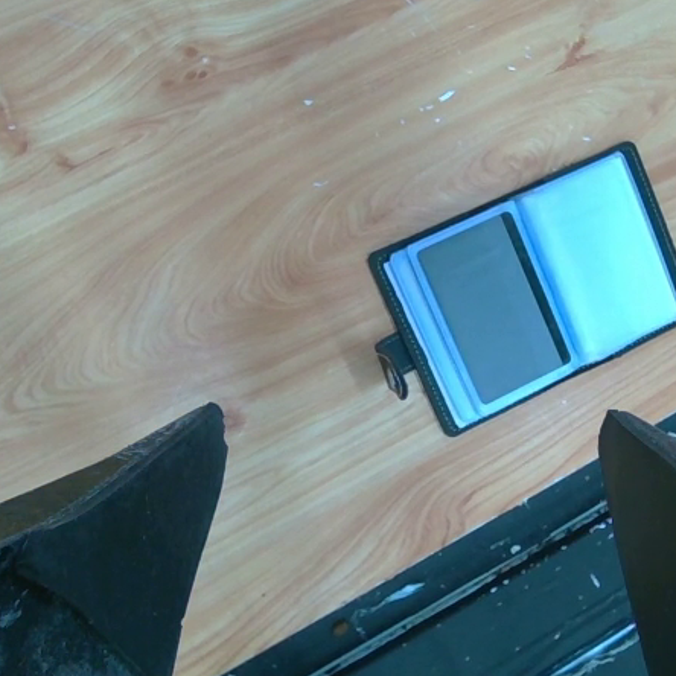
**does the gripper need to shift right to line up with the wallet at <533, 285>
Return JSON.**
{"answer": true}

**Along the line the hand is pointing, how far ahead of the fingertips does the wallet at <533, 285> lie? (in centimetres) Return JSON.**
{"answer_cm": 15.7}

